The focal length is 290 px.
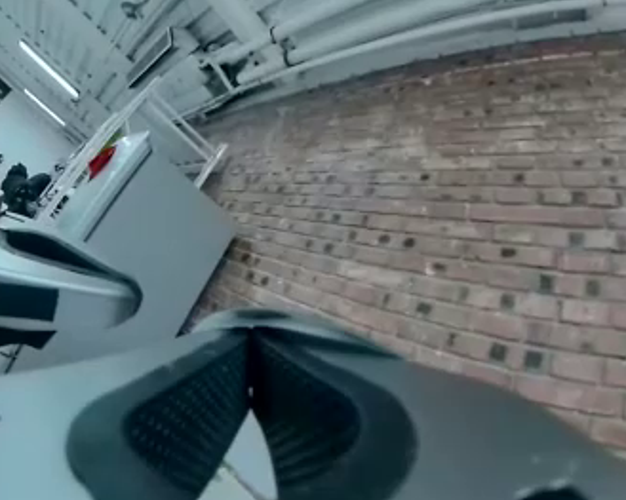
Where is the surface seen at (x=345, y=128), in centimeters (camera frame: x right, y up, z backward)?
(17.0, 56.9, -129.9)

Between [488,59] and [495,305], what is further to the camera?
[488,59]

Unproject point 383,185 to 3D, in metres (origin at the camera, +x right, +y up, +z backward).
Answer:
(0.259, 0.226, -1.034)

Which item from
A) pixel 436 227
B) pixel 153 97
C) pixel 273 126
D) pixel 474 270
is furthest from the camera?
pixel 273 126

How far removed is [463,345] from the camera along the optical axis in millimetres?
688

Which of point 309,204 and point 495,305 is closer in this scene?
point 495,305

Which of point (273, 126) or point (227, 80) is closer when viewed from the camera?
point (273, 126)

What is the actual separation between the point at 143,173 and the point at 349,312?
78.8 centimetres

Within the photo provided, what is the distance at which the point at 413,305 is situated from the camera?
0.794 meters

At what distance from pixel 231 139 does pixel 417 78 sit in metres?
1.300

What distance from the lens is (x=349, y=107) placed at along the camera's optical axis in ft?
4.499

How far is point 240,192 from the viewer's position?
4.837ft

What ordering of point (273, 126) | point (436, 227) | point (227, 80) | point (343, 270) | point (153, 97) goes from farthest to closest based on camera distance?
point (227, 80) → point (273, 126) → point (153, 97) → point (343, 270) → point (436, 227)

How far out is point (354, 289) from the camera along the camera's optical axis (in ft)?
2.961

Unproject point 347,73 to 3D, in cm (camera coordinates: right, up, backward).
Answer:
(24.2, 103.1, -151.8)

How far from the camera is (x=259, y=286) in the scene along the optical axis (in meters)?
1.096

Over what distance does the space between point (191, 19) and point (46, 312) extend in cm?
270.5

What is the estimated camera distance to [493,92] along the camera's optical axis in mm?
953

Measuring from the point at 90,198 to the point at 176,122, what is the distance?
3.082 feet

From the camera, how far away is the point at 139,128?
4.789 ft

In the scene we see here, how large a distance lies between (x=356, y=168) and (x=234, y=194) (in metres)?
0.693

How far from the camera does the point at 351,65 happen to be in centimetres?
145.8
